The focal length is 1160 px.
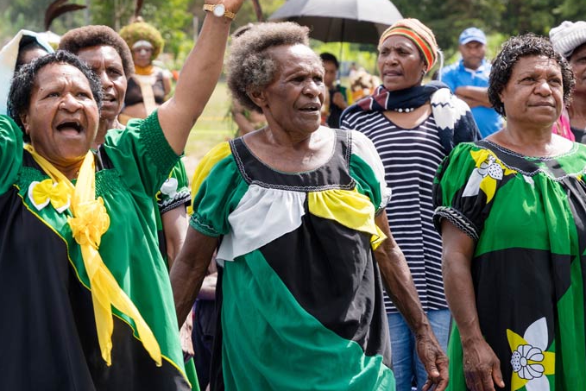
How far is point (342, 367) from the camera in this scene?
147 inches

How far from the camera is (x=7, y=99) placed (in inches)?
150

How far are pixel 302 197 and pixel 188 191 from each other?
3.01ft

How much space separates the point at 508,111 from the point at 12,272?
196 cm

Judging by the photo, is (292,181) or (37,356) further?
(292,181)

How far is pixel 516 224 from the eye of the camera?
4089 mm

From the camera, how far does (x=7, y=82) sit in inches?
170

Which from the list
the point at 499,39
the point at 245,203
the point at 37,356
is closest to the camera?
the point at 37,356

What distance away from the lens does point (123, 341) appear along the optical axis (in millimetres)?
3371

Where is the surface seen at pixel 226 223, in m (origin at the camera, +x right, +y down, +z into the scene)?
(-0.23, 0.09, 3.93)

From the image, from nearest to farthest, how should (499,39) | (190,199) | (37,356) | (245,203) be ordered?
(37,356) → (245,203) → (190,199) → (499,39)

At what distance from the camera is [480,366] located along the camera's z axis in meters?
4.08

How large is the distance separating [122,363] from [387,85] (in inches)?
109

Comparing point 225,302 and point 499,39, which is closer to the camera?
point 225,302

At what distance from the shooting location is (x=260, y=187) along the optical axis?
388cm

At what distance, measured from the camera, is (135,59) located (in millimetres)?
9996

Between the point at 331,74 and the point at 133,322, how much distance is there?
6985mm

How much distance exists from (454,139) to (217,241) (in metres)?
2.01

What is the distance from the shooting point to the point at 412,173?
5572 millimetres

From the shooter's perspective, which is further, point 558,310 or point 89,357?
point 558,310

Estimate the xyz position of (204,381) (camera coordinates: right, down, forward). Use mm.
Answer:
(-446, 932, 5811)

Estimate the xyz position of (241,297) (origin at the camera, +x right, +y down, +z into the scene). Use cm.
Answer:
(-17, 34, 385)

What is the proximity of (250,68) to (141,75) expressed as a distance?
601 cm
